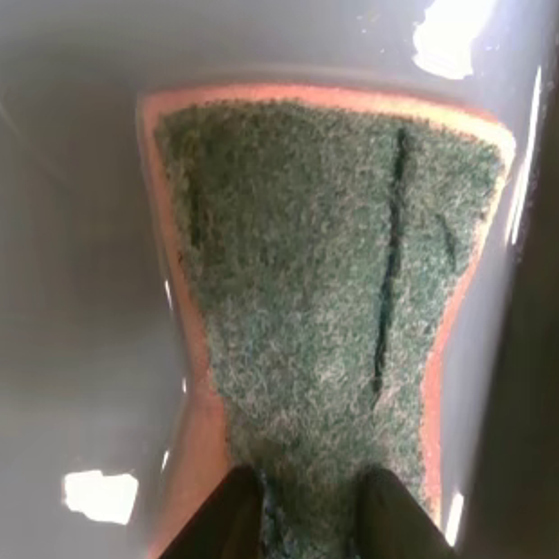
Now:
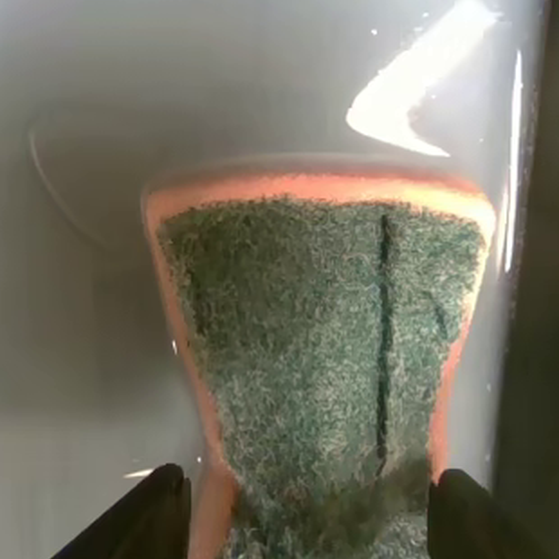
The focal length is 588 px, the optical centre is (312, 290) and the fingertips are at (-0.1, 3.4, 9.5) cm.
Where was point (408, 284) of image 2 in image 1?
[422, 204]
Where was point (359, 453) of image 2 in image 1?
[356, 384]
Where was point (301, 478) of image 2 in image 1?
[293, 407]
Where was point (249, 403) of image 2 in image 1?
[242, 326]
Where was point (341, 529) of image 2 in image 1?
[331, 462]
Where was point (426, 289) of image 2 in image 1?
[440, 212]
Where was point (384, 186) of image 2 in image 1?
[402, 102]
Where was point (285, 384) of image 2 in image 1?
[284, 306]
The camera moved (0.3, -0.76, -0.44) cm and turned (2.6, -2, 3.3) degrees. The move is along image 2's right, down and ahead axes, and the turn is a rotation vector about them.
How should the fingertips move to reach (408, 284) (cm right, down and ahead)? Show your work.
Match in image 1: (422, 204)
Lens distortion: small
With the camera's turn undone = (422, 204) rotated by (-2.6, 2, -3.3) degrees = (438, 224)
Disparity in y = 224 - 284 = -60 px
Pixels from centre = 224 - 290 = -66 px
Depth = (focal length × move down - pixels from centre × move ahead) / disparity = (588 × (-0.76) - (-66) × (-0.44)) / (-60) = (-446.88 - 29.04) / (-60) = -475.92 / (-60) = 7.9 cm
Right of the camera = (x - centre x) × depth / focal length = (408 - 312) × 7.9 / 588 = 1.3 cm
Down from the camera = (y - centre y) × depth / focal length = (284 - 290) × 7.9 / 588 = -0.1 cm
From the fingertips = (right, down, depth) - fingertips = (1.3, -0.1, 7.9) - (-0.1, 3.4, 9.5) = (1.4, -3.5, -1.6) cm
Would closing now pinch that exact spot? no
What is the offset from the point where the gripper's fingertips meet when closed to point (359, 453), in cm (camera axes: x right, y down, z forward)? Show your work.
Match in image 1: (356, 384)
Lens distortion: small
With the camera's turn undone = (356, 384) rotated by (-2.6, 2, -3.3) degrees = (383, 409)
Disparity in y = 409 - 453 = -44 px
Pixels from centre = 409 - 290 = 119 px
Depth = (focal length × move down - pixels from centre × move ahead) / disparity = (588 × (-0.76) - 119 × (-0.44)) / (-44) = (-446.88 - (-52.36)) / (-44) = -394.52 / (-44) = 9.0 cm
Right of the camera = (x - centre x) × depth / focal length = (359 - 312) × 9.0 / 588 = 0.7 cm
Down from the camera = (y - centre y) × depth / focal length = (453 - 290) × 9.0 / 588 = 2.5 cm
From the fingertips = (right, down, depth) - fingertips = (0.7, 2.5, 9.0) - (-0.1, 3.4, 9.5) = (0.8, -0.9, -0.5) cm
Would closing now pinch that exact spot? maybe
